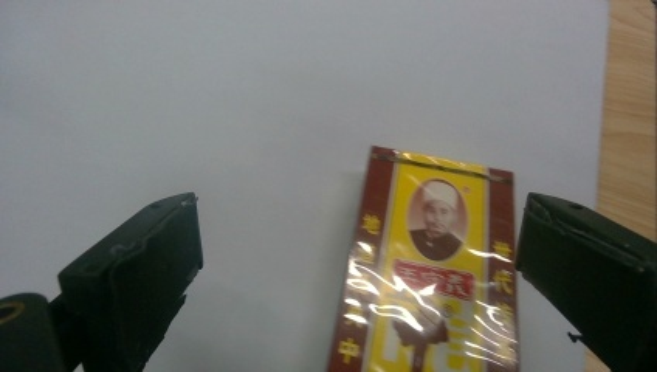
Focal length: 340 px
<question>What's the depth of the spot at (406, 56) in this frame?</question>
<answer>about 7.9in</answer>
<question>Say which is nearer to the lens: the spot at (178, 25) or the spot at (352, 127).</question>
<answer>the spot at (352, 127)</answer>
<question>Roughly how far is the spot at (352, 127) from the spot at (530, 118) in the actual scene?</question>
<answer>about 3.8in</answer>
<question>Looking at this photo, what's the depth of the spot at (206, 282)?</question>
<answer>about 5.5in</answer>
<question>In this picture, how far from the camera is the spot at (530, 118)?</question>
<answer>about 7.0in</answer>
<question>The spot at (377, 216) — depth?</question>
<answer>about 5.0in</answer>
